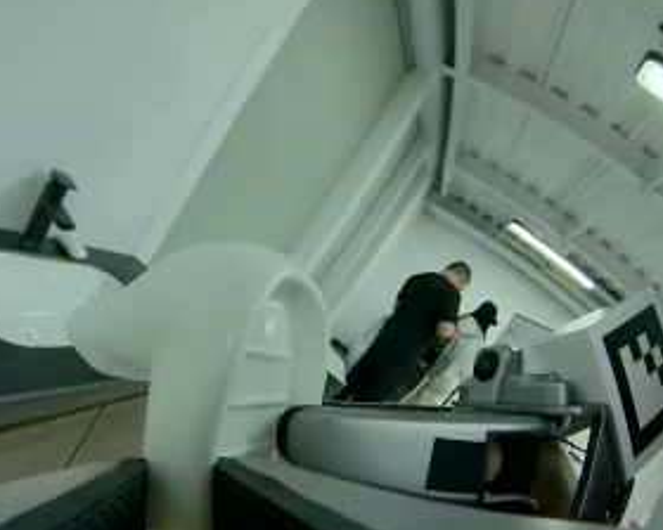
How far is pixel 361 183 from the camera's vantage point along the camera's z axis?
104.61 inches

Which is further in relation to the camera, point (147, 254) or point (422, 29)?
point (422, 29)

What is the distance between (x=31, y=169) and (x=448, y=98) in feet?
11.422

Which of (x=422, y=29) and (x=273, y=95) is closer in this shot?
(x=273, y=95)

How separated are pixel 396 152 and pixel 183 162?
111.99 inches

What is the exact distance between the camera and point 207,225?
146.8 cm

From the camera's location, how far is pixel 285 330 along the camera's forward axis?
0.137 metres

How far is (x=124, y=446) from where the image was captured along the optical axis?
0.625 metres

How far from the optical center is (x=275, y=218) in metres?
2.049

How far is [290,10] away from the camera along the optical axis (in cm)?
98.7

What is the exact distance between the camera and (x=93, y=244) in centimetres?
79.1

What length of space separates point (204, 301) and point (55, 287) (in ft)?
2.424

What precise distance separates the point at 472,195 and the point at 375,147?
2.955 meters

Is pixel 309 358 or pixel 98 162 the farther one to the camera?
pixel 98 162

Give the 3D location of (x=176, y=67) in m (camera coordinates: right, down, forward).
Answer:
(-0.329, -0.485, 0.745)

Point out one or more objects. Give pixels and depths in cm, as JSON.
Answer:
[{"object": "soap dish", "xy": [207, 398], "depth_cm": 9.1}]

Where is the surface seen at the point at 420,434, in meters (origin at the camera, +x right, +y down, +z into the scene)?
(0.034, 0.058, 0.126)

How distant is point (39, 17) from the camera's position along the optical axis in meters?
0.405
